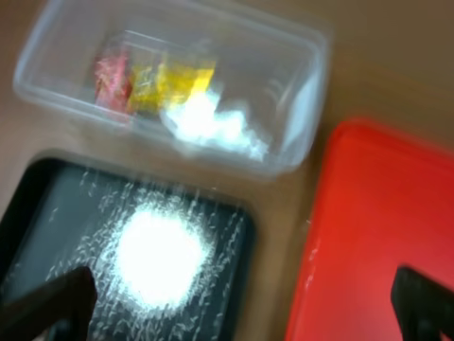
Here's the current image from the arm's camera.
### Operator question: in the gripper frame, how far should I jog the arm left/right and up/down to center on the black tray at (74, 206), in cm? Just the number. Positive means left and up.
+20.6, -12.7

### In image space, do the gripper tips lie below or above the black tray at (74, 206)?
below

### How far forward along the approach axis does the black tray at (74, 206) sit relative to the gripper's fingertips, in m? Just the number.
0.238

